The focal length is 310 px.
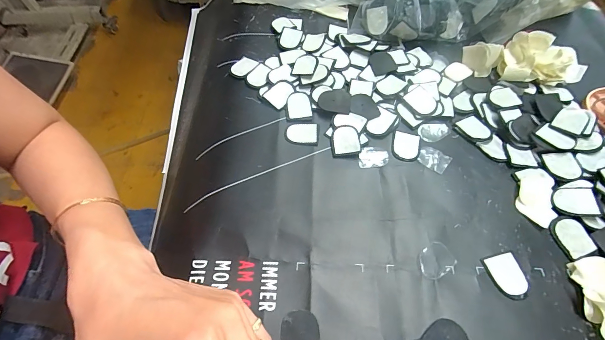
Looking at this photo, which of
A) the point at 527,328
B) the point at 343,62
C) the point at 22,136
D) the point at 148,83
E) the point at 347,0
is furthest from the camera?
the point at 148,83

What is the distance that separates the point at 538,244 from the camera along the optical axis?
10.00 inches

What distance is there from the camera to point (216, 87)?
35.6 cm

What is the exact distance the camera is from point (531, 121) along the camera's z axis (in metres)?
0.309

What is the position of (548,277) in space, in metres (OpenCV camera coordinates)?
(0.191, 0.083, 0.240)

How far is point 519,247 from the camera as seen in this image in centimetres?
25.2

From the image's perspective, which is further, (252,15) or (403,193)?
(252,15)

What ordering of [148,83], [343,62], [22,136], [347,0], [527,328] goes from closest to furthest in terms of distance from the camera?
[527,328] → [22,136] → [343,62] → [347,0] → [148,83]

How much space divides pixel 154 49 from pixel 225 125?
1386 mm

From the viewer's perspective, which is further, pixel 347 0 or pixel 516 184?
pixel 347 0

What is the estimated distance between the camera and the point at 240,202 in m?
0.274

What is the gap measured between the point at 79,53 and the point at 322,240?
1.624 m

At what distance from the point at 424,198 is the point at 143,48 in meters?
1.590

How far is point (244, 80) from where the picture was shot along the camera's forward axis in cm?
35.0

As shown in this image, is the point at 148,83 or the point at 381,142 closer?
the point at 381,142

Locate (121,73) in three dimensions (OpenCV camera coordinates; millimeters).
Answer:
(-800, -427, 1370)

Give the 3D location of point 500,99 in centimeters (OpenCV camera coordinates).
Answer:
(20.3, -7.2, 31.8)

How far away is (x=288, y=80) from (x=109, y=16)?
1463 millimetres

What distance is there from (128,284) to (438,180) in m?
0.254

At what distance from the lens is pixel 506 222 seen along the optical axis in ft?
0.862

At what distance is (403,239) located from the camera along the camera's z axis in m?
0.257

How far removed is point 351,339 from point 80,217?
0.205 metres

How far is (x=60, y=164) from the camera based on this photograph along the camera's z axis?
25.0 centimetres
